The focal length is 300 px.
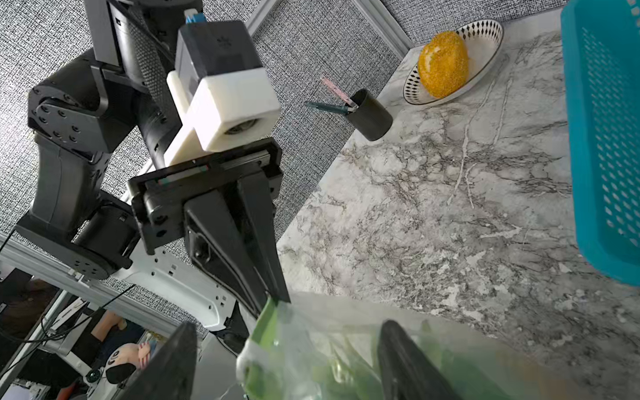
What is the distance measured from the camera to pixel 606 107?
0.332m

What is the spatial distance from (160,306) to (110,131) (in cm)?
75.0

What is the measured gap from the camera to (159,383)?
0.071 meters

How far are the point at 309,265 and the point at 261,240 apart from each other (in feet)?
1.751

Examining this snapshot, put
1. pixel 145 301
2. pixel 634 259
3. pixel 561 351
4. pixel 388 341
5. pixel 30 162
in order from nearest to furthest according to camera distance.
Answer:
1. pixel 388 341
2. pixel 634 259
3. pixel 561 351
4. pixel 30 162
5. pixel 145 301

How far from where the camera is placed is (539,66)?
20.22 inches

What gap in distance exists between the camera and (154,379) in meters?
0.070

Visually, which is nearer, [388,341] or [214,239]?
[388,341]

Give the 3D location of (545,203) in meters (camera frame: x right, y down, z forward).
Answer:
(0.277, 0.002, 0.402)

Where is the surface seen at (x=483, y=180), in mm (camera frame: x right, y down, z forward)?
(247, -31, 482)

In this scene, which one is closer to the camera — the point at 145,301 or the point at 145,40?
the point at 145,40

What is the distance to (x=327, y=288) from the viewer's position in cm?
61.2

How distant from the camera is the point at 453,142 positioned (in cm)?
56.6

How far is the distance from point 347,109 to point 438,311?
1.557ft

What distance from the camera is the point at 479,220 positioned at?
1.491 ft

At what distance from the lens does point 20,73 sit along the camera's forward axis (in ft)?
1.861

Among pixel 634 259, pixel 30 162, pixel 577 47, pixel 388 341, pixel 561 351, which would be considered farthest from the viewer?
pixel 30 162

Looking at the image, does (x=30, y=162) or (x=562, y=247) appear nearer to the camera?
(x=562, y=247)

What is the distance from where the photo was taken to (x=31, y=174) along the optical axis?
625mm

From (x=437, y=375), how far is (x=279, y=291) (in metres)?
0.106

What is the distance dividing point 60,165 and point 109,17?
0.181 meters

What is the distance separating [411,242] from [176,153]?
1.442ft

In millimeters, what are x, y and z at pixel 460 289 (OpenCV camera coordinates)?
(181, 107, 423)
